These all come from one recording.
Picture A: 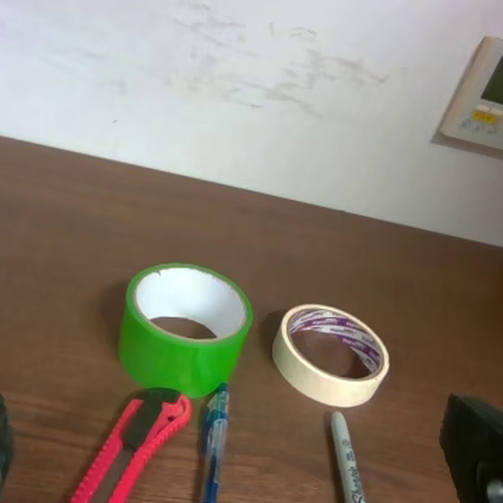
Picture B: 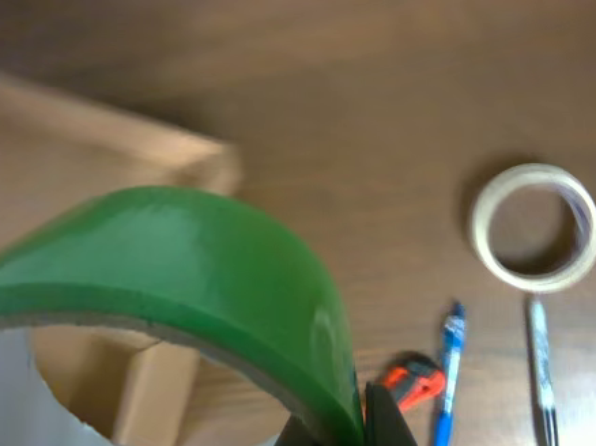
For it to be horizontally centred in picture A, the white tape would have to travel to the left.
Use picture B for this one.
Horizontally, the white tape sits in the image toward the right.
